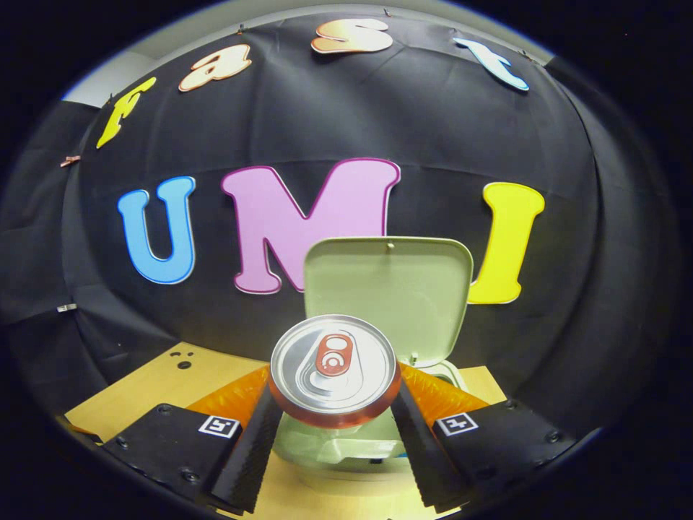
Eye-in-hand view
Q: What's the depth of the raised lid at (388, 288) in this frame?
A: It's roughly 25.5 centimetres from the lens.
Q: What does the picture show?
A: A gripper holds a drink can near a green container with its lid open, in front of a black cloth with colorful letters.
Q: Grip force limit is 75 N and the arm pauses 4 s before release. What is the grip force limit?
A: 75 N
Q: Is the pop can at (333, 369) at a shallower depth than the spot at (385, 114)?
A: Yes
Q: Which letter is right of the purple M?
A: The yellow I is to the right of the purple M.
Q: So how far away from us is the spot at (193, 148) in this picture?
A: The depth is 38.1 centimetres.
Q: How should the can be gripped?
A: Gently, without denting its sides.
